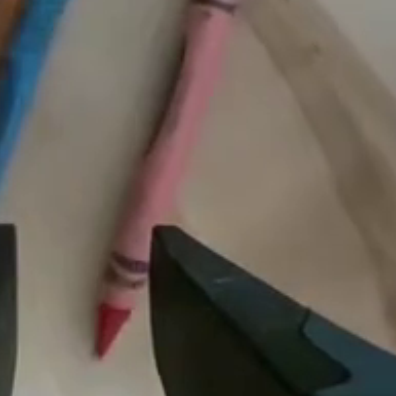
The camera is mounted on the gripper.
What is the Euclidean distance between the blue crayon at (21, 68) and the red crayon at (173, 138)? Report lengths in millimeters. Looks like 35 millimeters.
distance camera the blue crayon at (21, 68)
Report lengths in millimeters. The depth is 132 millimeters.
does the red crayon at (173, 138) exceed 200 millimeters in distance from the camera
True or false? False
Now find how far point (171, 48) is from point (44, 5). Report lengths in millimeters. Approximately 29 millimeters.
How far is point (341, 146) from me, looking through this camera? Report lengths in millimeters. Around 156 millimeters.
